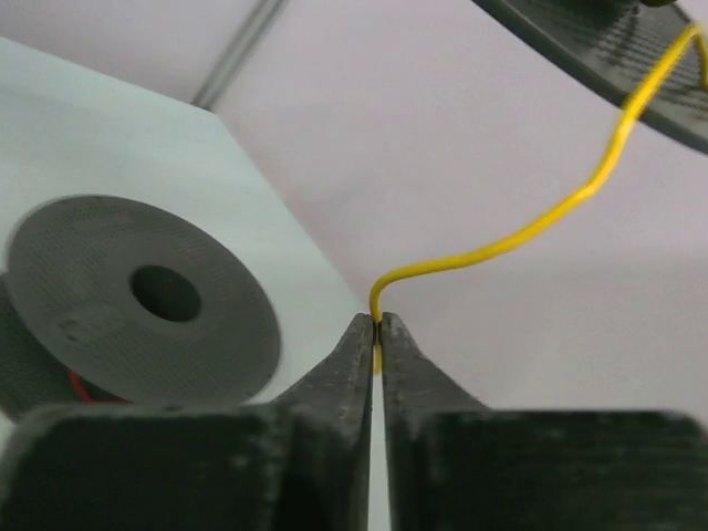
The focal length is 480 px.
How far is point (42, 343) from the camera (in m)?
0.25
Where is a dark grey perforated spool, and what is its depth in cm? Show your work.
Pixel: (154, 329)
Opposite edges: (12, 239), (274, 370)
Apparent span = √((274 − 12)² + (370 − 239)²) = 293 px
Physical span ≈ 18.9 cm
Depth = focal length × physical span ÷ apparent span = 480 × 18.9 ÷ 293 = 31.0 cm
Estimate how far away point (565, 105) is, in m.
0.61
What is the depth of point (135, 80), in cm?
77.4
